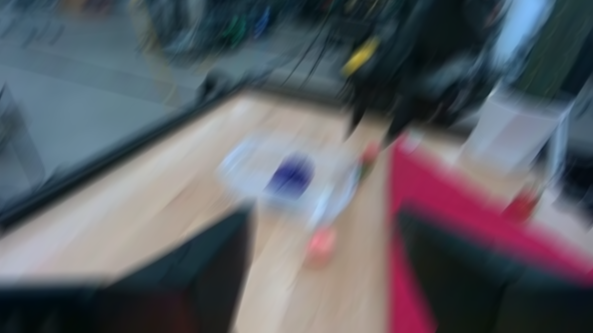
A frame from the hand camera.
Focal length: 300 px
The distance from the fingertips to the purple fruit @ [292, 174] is 29.1 centimeters.
